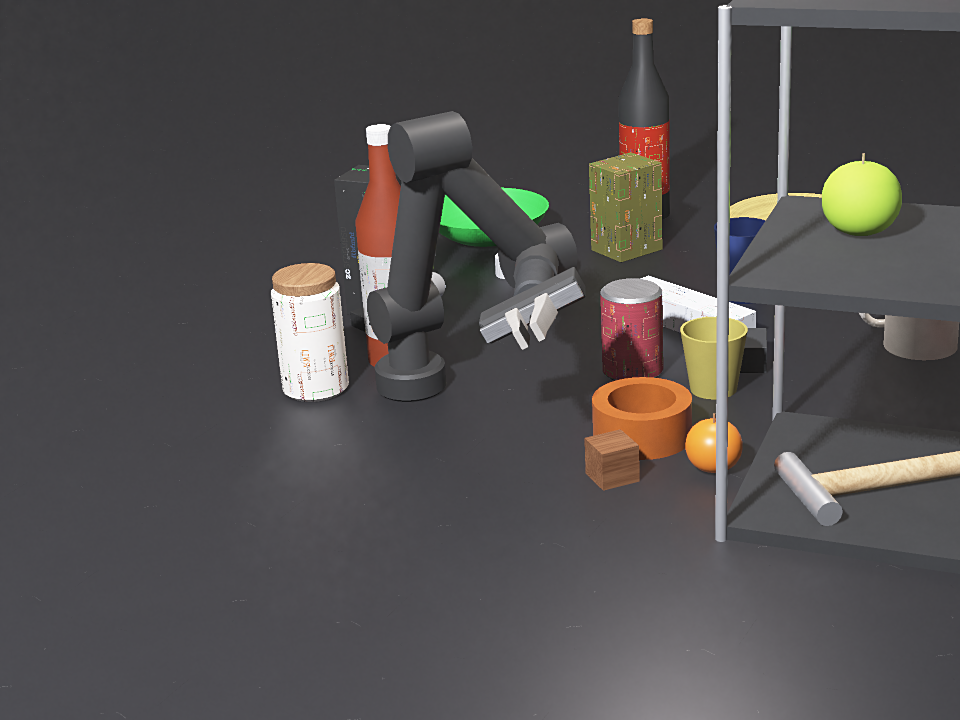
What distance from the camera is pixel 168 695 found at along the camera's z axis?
138.4 cm

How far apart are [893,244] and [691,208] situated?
0.958 m

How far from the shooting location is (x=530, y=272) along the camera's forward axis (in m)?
1.752

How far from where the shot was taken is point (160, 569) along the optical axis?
157.8cm

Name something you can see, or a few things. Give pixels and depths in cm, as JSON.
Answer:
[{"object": "can", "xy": [632, 329], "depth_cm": 187.5}]

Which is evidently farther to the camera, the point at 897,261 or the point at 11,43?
the point at 11,43

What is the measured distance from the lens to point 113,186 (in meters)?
2.753

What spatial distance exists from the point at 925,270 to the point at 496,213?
20.10 inches

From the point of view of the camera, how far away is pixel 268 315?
2.172 metres

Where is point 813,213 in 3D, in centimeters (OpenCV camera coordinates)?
(34.2, -15.0, 162.3)

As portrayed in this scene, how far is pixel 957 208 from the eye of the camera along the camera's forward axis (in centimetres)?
161.2

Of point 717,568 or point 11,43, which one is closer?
point 717,568

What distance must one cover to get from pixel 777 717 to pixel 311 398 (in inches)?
30.93

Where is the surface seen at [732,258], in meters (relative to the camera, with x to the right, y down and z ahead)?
(0.332, -0.133, 2.084)

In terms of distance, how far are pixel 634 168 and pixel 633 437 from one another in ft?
2.079

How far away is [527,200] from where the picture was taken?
2447 mm

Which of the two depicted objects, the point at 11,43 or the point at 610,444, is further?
the point at 11,43

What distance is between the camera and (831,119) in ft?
9.445
